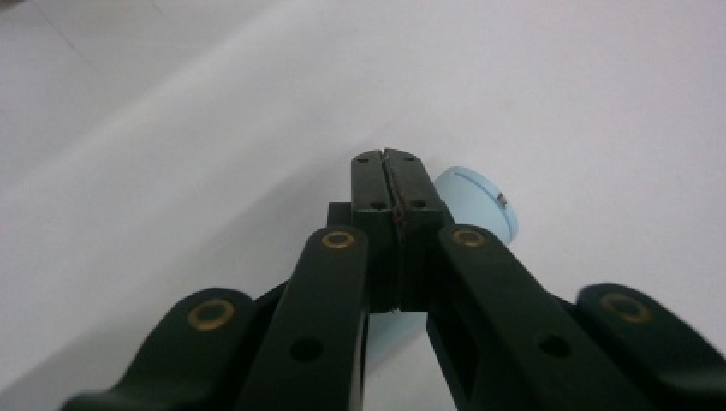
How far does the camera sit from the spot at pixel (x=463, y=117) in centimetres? 13.6 cm.
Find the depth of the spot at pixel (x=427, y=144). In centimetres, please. 13.3 cm.
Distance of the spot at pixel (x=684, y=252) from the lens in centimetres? 14.2 cm.
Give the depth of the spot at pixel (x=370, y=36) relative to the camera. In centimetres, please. 13.5 cm.
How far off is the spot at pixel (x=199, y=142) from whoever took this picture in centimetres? 12.3 cm.
